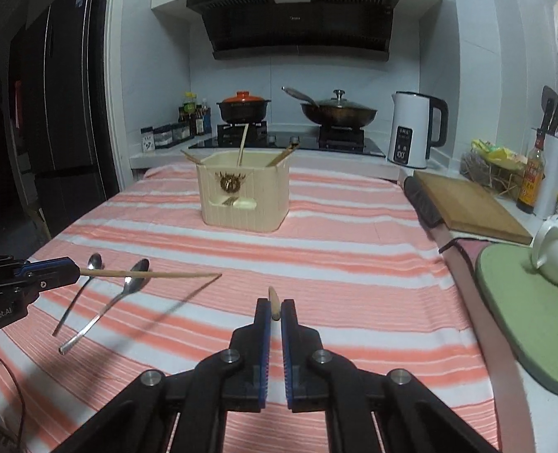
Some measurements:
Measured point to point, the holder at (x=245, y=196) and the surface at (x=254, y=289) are 17.9 cm apart.
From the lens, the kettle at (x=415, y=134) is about 66.8 cm away.
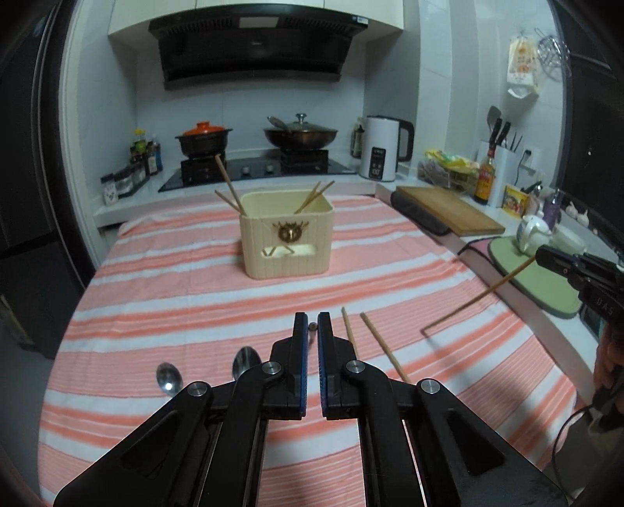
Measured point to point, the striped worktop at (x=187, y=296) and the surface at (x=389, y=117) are 83.9 cm apart.
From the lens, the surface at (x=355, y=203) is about 76.8 cm away.
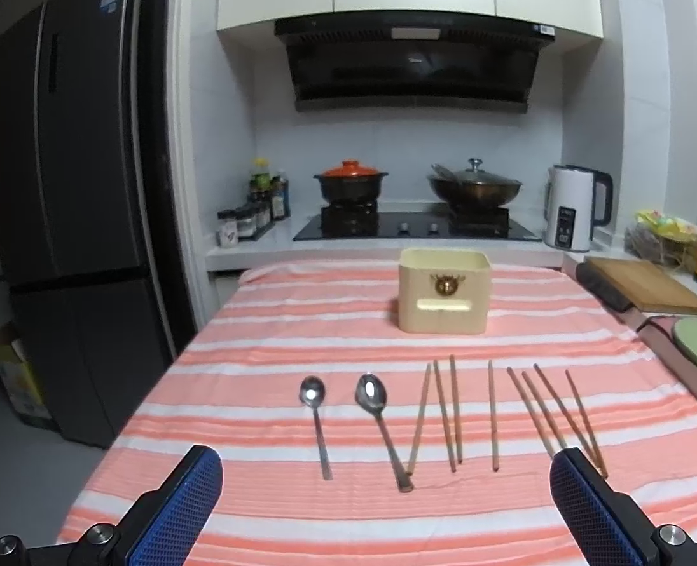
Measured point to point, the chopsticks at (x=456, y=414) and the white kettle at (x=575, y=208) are 78.6 cm apart.
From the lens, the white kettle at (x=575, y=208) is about 95.1 cm away.
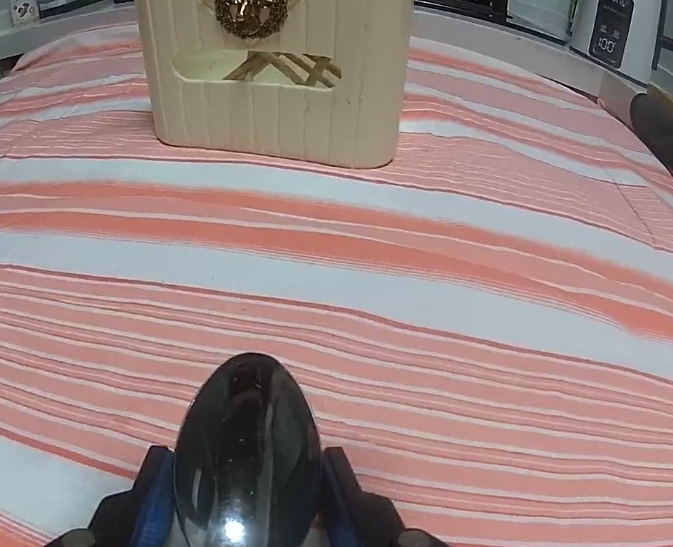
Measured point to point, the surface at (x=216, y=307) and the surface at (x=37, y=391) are 7.6 cm apart.
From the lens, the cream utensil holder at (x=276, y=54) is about 21.6 cm away.
